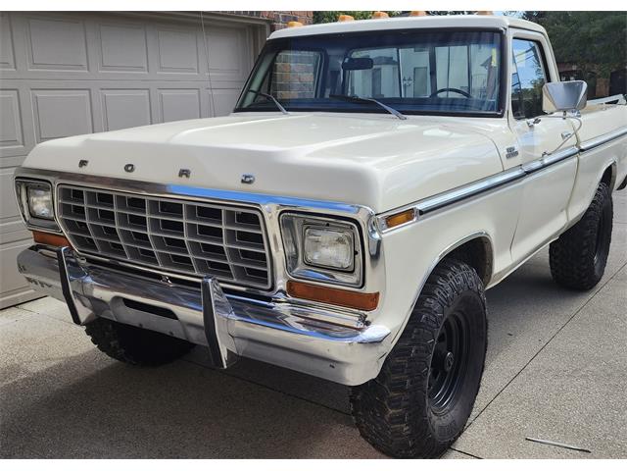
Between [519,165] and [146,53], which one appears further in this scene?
[146,53]

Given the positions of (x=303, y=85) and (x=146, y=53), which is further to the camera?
(x=146, y=53)

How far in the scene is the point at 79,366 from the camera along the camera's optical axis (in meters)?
3.71

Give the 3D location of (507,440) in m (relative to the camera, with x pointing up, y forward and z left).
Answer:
(-0.91, 2.86, -0.87)

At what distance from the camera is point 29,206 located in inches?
119

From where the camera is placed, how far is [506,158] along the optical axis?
311 centimetres

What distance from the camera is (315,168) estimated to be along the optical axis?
2.21 metres

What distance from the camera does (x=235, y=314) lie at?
232cm

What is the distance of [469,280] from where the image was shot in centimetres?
270

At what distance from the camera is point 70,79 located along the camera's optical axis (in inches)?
192

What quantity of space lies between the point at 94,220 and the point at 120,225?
17 centimetres

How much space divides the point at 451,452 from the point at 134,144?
1884mm

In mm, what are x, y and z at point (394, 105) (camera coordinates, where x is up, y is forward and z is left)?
(713, 3523, -444)

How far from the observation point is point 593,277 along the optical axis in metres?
4.77

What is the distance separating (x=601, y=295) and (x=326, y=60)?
8.90ft

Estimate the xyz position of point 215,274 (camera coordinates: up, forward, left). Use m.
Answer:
(-0.15, 2.53, 0.39)

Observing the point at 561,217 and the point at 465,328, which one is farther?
the point at 561,217

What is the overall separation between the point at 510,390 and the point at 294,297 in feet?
5.25

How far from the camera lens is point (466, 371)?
2.95 metres

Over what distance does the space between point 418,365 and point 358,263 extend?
0.54m

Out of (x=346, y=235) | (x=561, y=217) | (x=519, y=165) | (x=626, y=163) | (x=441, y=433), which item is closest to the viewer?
(x=346, y=235)

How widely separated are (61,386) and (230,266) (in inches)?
64.2

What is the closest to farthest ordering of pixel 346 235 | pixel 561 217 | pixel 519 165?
pixel 346 235, pixel 519 165, pixel 561 217
